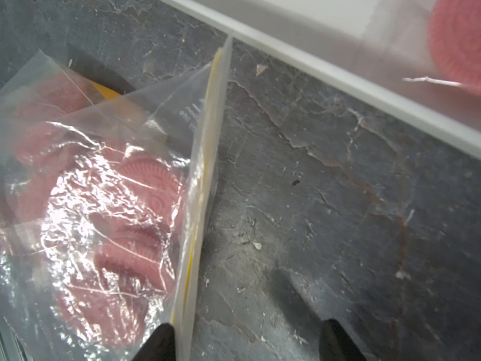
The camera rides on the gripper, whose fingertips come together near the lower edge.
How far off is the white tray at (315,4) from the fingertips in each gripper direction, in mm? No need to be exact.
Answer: 28 mm to the right, then 99 mm up, then 70 mm forward
